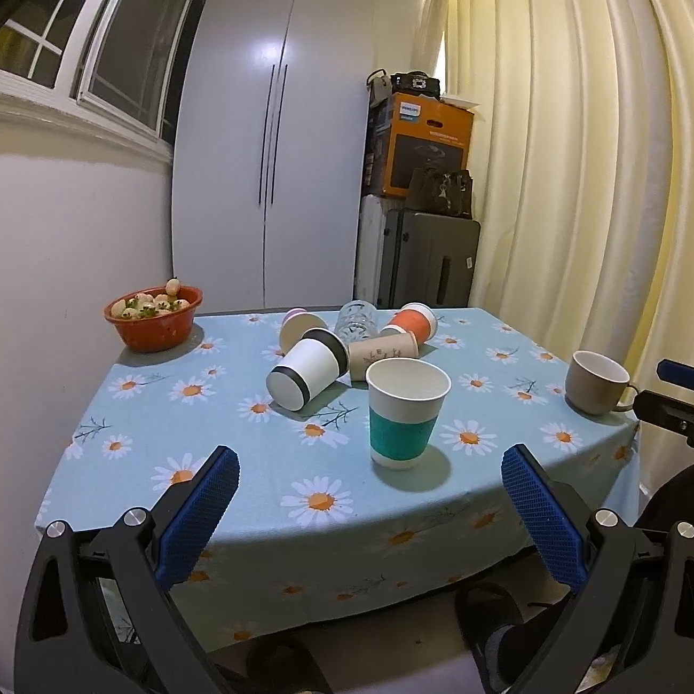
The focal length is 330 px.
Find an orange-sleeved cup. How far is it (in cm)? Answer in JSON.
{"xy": [417, 319], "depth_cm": 52.5}
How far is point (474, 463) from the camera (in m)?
0.321
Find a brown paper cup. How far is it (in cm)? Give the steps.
Position in the image: (366, 353)
Opposite edges: (349, 363), (417, 348)
Size in pixels = sqrt((417 - 349)**2 + (363 - 348)**2) = 70 px
True size ~ 9.0 cm
Distance = focal length * true size / size in pixels = 330 * 9.0 / 70 = 42.4 cm
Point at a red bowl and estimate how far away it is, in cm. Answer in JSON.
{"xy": [156, 333], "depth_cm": 43.2}
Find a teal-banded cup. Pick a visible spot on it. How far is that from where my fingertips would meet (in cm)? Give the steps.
Where the fingertips would meet: at (372, 443), depth ~ 13.1 cm
Teal-banded cup: at (413, 384), depth ~ 31.7 cm
Ahead = object depth - fingertip depth = 31.7 - 13.1 = 18.6 cm
Right of the fingertips ~ 4.0 cm
Down from the fingertips ~ -0.9 cm
Distance = sqrt(ahead**2 + right**2 + down**2) = sqrt(18.6**2 + 4.0**2 + (-0.9)**2) = 19.0 cm
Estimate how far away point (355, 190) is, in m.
1.615
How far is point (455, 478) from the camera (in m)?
0.300
